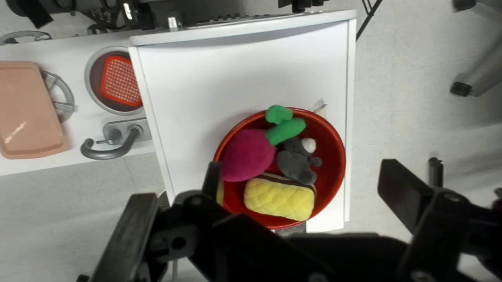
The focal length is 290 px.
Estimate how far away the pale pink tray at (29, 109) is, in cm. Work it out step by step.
Physical size ≈ 22.5 cm
Edges: (34, 63), (34, 158)
Size in the image = 158 - 63 = 95 px
Depth = focal length · physical size / size in the image = 290 · 22.5 / 95 = 68.7 cm
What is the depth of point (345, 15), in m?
0.32
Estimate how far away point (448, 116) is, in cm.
139.7
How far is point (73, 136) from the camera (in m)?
0.70
